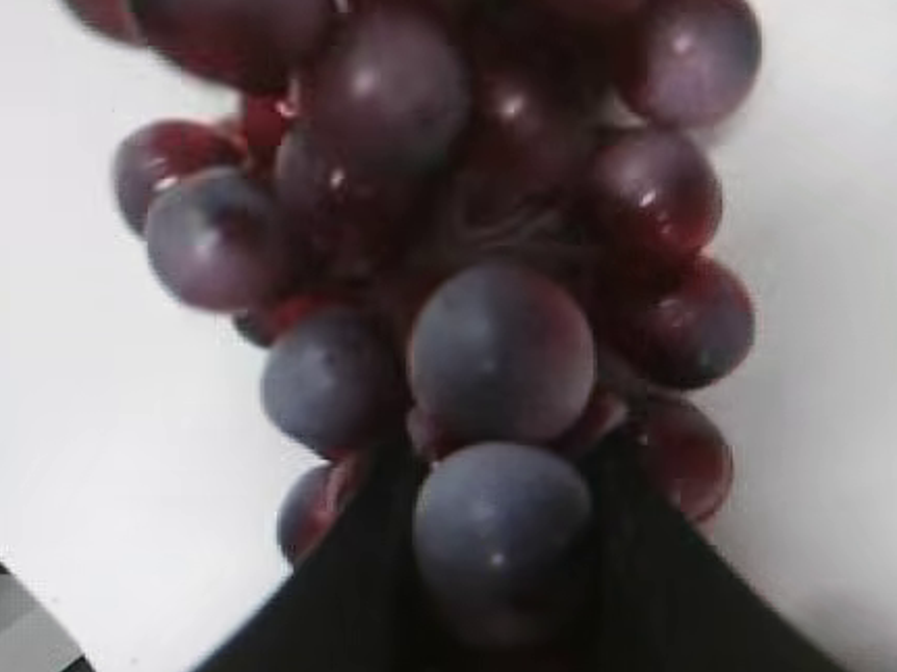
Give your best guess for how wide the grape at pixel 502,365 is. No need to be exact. Looks like 2 centimetres.
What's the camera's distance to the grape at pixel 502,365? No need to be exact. Approximately 10 centimetres.
